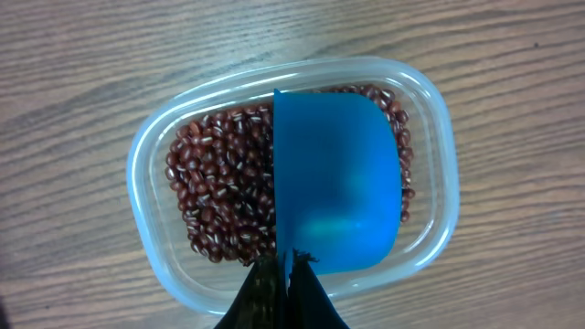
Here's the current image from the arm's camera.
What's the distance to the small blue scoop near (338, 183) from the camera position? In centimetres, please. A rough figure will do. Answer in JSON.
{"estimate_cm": 11}
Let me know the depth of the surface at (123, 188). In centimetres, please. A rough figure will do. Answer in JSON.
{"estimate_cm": 21}
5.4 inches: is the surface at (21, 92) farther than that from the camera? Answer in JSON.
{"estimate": true}
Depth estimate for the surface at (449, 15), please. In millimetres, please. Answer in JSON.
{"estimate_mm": 207}
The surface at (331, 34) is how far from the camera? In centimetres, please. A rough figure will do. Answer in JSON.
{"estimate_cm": 20}
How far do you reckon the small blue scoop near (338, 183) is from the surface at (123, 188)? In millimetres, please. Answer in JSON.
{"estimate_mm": 166}
